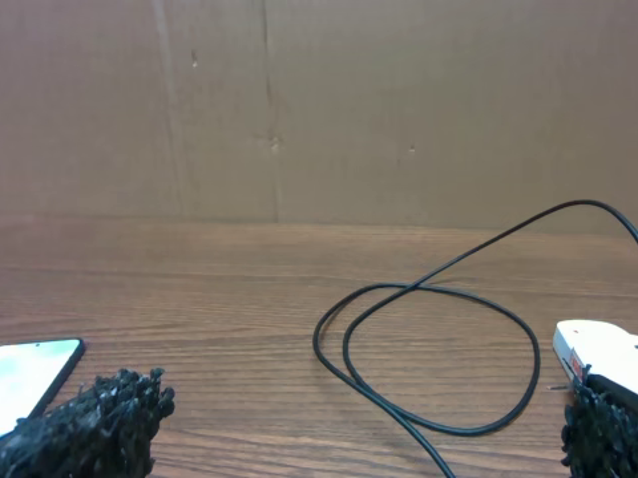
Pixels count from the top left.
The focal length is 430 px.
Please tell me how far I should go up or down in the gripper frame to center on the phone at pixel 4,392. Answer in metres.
down: 0.170

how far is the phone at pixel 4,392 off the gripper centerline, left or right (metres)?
left: 0.276

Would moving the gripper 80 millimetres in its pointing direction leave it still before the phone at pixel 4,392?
yes

